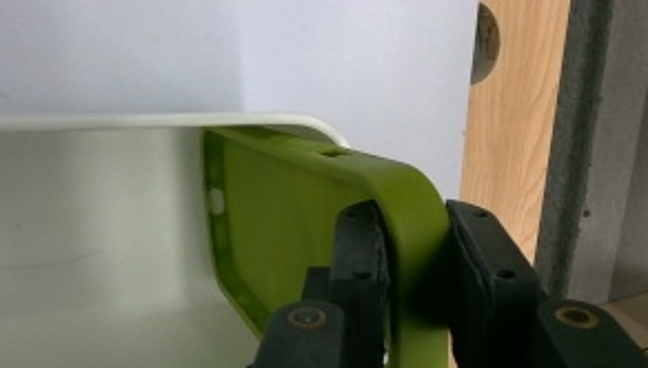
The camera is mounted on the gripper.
1. Distance of the surface at <254, 220> from camera < 3.5 inches? True or false?
false
2. I need to know if the white tray located at <67, 280> is closer than 4.3 inches to the camera. True or false?
false
3. What depth would a depth sensor at the camera report for the green phone case located at <418, 247>? Use inches.
3.5 inches
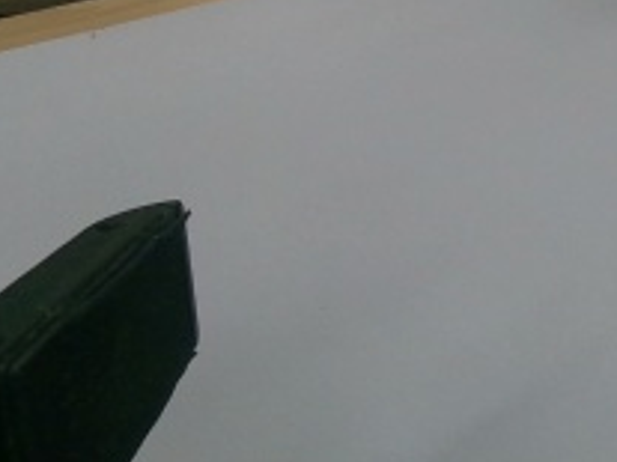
4. Distance of the surface at <374, 329> from camera < 19 inches? True or false?
true
5. I need to know if the surface at <424, 168> is closer than 17 inches to the camera. True or false?
true
6. What depth would a depth sensor at the camera report for the surface at <332, 353>? Use inches.
7.7 inches
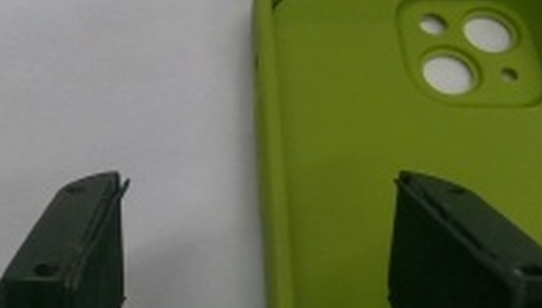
7. Distance of the lime-green phone case located at <339, 199> from camera < 9.9 inches? True or false?
true
8. I need to know if the surface at <28, 26> is closer than 3 inches to the camera. True or false?
false
9. What depth would a depth sensor at the camera report for the surface at <298, 4>? Use inches.
6.1 inches
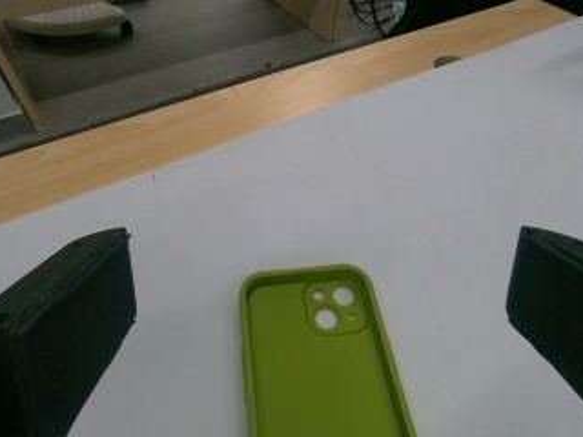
10. Distance of the surface at <166, 193> from camera < 30 inches? True or false?
true
11. I need to know if the phone case located at <321, 363> is closer than 4 inches to the camera. True or false?
false
12. What depth would a depth sensor at the camera report for the surface at <476, 117>? Use inches.
13.9 inches
